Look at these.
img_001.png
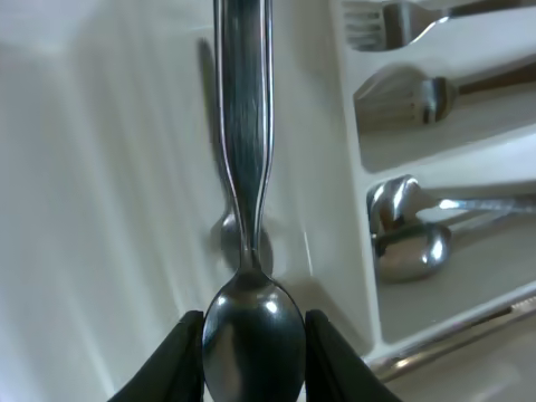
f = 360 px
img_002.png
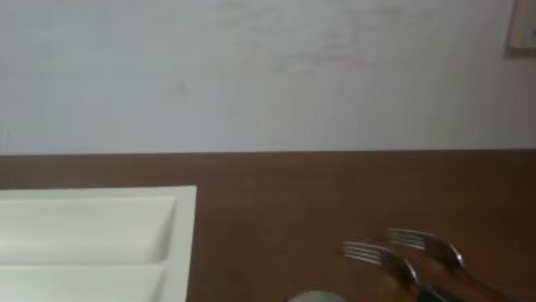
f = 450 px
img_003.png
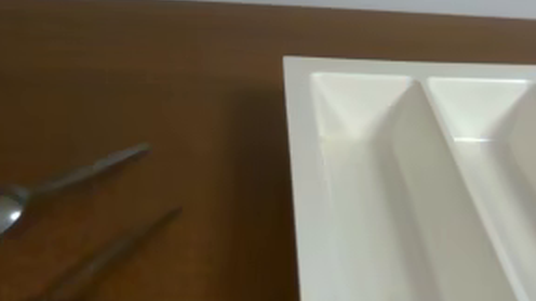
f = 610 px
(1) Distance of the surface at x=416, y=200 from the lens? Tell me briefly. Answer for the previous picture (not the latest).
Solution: The estimated depth of the surface at x=416, y=200 from the camera is 52.9 cm.
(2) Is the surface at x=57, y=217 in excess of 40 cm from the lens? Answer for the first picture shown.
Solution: no
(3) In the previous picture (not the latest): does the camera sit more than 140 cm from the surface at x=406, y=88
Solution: no
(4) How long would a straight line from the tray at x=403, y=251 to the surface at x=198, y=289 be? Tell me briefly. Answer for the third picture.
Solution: The distance from the tray at x=403, y=251 to the surface at x=198, y=289 is 11.8 cm.
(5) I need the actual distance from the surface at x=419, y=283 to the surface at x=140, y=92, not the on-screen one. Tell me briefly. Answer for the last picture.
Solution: As the crow flies, the surface at x=419, y=283 to the surface at x=140, y=92 is 25.0 cm.
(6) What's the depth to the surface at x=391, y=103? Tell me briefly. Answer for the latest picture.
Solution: The camera sees the surface at x=391, y=103 at a depth of 41.3 cm.
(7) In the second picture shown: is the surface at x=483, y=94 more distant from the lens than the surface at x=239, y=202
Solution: yes
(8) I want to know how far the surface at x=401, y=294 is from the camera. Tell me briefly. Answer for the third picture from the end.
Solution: The depth of the surface at x=401, y=294 is 24.5 cm.
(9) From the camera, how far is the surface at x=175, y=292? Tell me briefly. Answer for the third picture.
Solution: The surface at x=175, y=292 has a depth from the camera of 31.5 cm.
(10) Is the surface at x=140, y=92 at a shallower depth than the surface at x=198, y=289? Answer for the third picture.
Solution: no
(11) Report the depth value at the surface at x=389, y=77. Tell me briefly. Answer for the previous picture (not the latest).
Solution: The camera is separated from the surface at x=389, y=77 by 61.2 cm.
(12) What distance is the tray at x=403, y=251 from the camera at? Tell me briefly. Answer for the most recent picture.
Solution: The tray at x=403, y=251 lies at roughly 35.2 cm from the camera.
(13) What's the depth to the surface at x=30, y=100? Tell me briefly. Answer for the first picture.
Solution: From where the picture was taken, the surface at x=30, y=100 is about 17.0 cm away.
